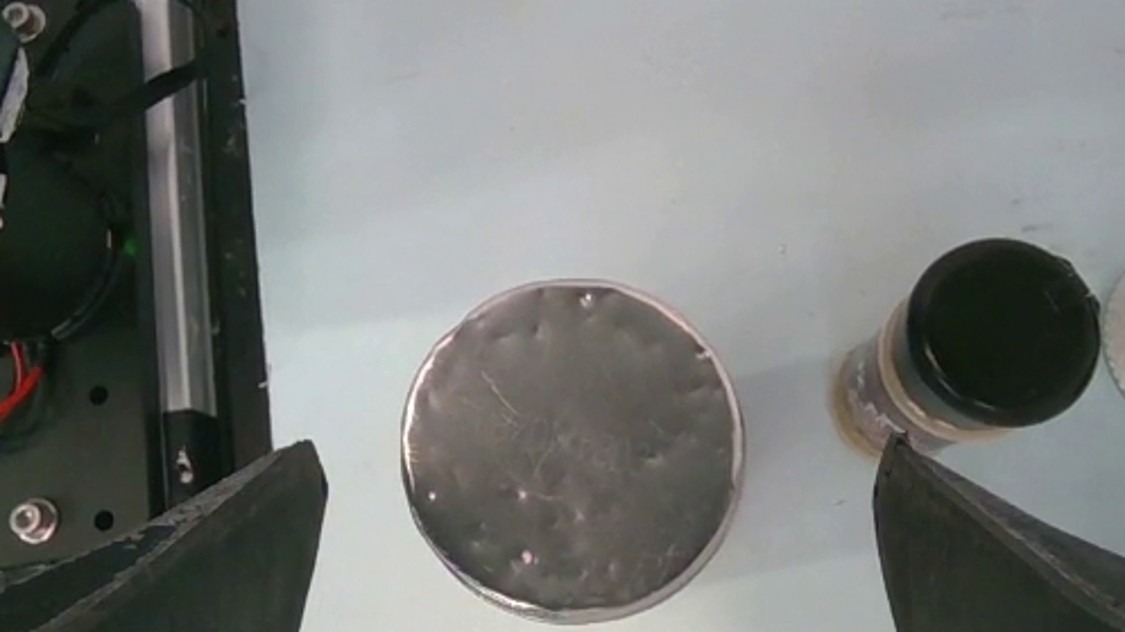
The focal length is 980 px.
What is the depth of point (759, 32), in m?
0.336
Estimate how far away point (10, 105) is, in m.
0.231
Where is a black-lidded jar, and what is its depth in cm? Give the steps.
Position in the image: (974, 365)
Edge pixels: (941, 257), (986, 435)
Apparent size = sqrt((986 - 941)^2 + (435 - 257)^2) = 184 px
Actual size ≈ 3.9 cm
Depth = focal length * actual size / apparent size = 980 * 3.9 / 184 = 20.8 cm
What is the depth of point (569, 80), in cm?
33.6
